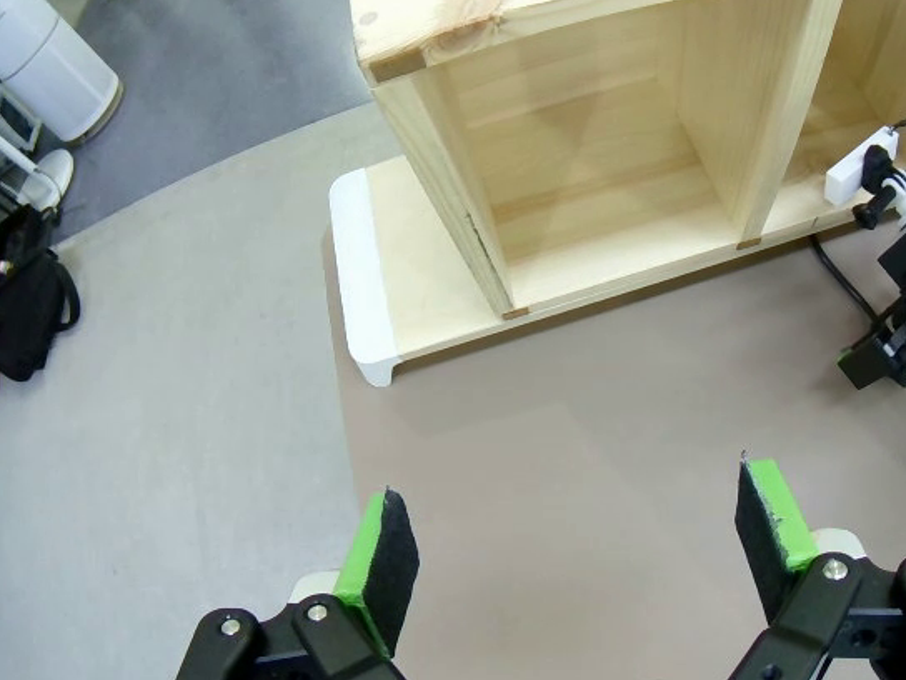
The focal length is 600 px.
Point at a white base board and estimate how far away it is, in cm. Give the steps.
Position in the image: (358, 285)
Edges: (339, 283), (382, 275)
Apparent size = sqrt((382 - 339)^2 + (283 - 275)^2) = 44 px
Real size: about 3.8 cm
Distance from the camera = focal length * real size / apparent size = 600 * 3.8 / 44 = 51.8 cm
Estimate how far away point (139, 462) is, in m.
0.59
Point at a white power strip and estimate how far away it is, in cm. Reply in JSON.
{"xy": [850, 167], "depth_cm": 34.5}
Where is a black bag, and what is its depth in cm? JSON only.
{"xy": [22, 310], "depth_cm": 68.9}
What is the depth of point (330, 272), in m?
0.56
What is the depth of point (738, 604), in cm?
41.1
